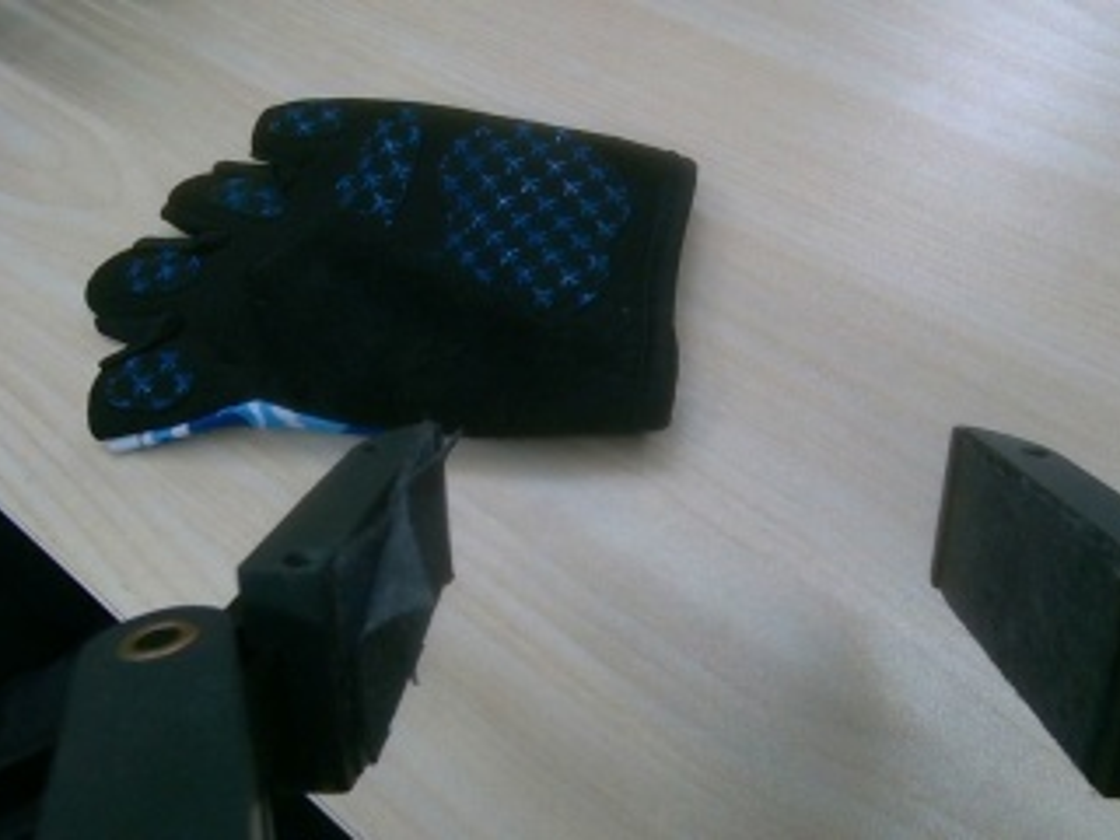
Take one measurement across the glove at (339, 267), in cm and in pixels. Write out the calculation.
Real span ≈ 12.6 cm
Opposite edges: (96, 270), (677, 265)
Span in pixels = √((677 - 96)² + (270 - 265)²) = 581 px
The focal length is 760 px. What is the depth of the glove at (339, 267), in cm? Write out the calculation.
Depth = focal length × real span / span in pixels = 760 × 12.6 / 581 = 16.5 cm
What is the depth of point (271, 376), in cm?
14.9
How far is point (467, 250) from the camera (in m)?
0.154
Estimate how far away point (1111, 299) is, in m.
0.158
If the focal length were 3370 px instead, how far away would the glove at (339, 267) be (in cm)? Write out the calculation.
Depth = focal length × real span / span in pixels = 3370 × 12.6 / 581 = 73.1 cm
